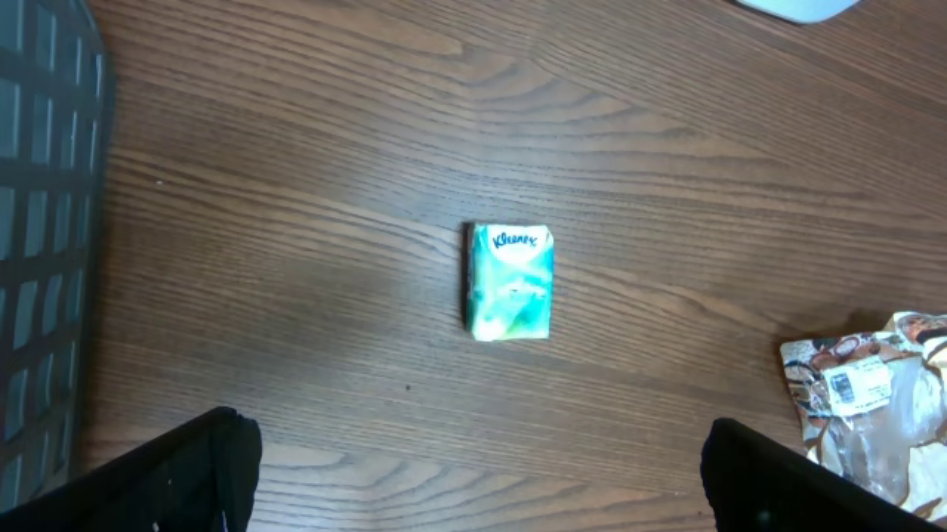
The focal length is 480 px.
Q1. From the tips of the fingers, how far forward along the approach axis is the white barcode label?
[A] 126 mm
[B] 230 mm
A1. B

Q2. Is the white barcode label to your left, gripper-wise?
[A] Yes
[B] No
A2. B

